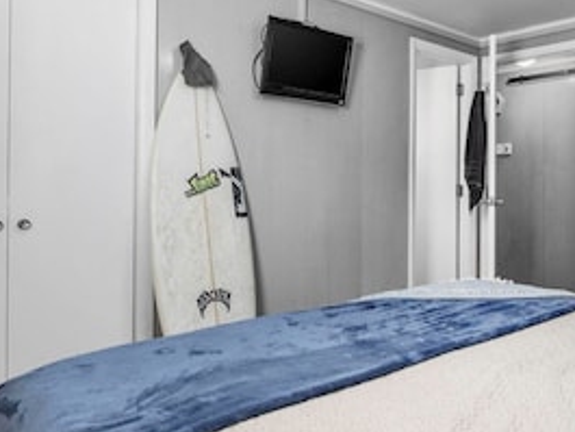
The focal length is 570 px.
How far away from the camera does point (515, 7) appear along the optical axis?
3499 mm

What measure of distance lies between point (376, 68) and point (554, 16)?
1324mm

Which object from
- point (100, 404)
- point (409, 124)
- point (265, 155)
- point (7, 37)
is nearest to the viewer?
point (100, 404)

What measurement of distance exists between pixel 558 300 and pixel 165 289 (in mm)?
1795

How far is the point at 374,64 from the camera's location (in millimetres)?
3697

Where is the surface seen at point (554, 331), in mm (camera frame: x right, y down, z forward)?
(750, 322, 1483)

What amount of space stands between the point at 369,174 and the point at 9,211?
2.02 metres

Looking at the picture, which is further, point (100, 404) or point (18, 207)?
point (18, 207)

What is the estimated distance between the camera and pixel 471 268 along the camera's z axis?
4.13 m

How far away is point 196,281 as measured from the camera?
2933 mm

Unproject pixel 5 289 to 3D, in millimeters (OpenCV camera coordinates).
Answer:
(-1097, 288, 2622)

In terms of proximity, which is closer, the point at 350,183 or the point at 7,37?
the point at 7,37

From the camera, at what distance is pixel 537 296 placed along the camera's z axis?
1.87 meters

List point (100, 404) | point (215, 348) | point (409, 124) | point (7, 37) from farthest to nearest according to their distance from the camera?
point (409, 124) → point (7, 37) → point (215, 348) → point (100, 404)

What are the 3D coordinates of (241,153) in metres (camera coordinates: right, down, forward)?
(-0.21, -0.35, 3.19)

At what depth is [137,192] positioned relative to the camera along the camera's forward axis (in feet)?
9.48

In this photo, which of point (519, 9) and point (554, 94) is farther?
point (554, 94)

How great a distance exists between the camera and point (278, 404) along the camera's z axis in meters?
1.09

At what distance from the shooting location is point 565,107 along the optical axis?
4241 millimetres

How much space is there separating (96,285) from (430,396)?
6.68 ft

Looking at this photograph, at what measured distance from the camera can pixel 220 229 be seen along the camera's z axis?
302 cm

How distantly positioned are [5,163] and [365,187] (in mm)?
1993

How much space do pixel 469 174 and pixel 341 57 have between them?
4.39 ft
